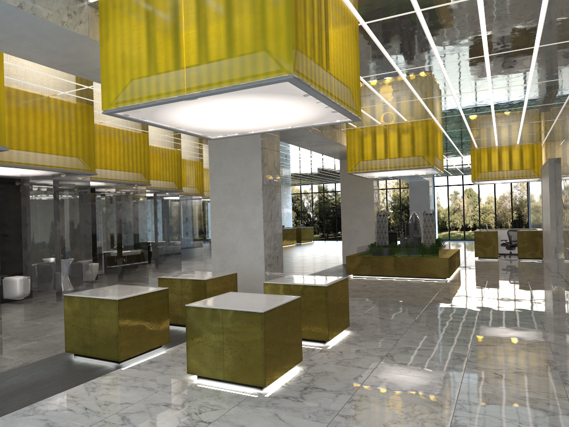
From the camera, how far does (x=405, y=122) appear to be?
20.2 meters

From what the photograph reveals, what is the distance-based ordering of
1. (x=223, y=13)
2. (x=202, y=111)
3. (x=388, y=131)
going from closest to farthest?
(x=223, y=13)
(x=202, y=111)
(x=388, y=131)

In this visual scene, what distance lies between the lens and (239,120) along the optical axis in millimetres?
8663

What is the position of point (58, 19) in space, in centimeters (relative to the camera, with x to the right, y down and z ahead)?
(-325, -286, 681)

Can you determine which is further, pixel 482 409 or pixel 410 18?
pixel 410 18

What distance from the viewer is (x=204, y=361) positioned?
7.34m

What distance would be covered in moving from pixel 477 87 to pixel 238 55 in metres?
10.7

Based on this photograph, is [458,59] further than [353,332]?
Yes

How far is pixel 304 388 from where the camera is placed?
733 centimetres

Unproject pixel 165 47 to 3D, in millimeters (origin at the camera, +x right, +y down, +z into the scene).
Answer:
(-1643, -2352, 6874)

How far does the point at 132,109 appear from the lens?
23.6 ft

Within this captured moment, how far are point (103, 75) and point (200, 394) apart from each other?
16.2ft

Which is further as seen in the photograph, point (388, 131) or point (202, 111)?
point (388, 131)

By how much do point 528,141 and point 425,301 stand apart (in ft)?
52.7

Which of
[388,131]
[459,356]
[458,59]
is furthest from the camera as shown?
[388,131]

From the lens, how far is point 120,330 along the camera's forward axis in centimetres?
797

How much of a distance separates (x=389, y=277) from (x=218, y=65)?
1583 cm

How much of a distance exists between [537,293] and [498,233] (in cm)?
1609

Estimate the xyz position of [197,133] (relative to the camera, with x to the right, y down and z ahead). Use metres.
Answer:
(-1.68, -1.58, 9.70)

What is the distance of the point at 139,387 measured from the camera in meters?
7.01

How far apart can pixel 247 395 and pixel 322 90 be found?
437 centimetres

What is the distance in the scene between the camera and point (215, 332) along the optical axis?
727 cm

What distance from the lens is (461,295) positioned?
1648 cm
